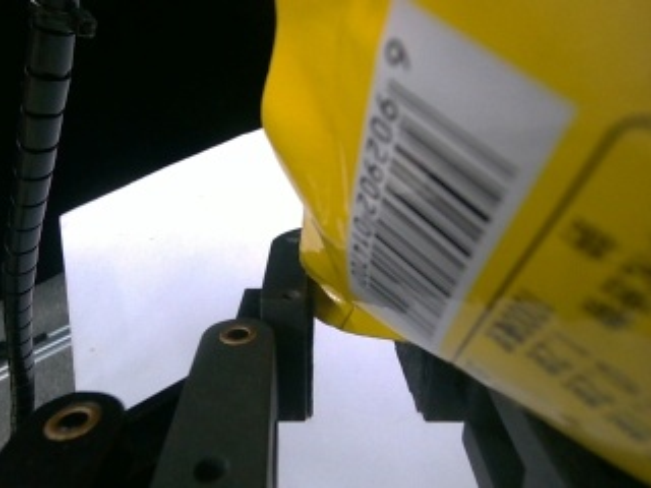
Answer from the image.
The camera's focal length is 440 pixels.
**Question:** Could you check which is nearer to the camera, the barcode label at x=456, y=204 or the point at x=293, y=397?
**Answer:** The nearer one is the barcode label at x=456, y=204.

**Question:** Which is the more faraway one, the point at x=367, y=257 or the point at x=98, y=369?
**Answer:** Farther: the point at x=98, y=369

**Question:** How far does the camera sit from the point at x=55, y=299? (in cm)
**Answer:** About 128.0 cm.

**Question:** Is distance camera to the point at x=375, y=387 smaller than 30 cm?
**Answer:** Yes.

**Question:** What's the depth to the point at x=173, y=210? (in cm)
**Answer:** Around 35.8 cm.

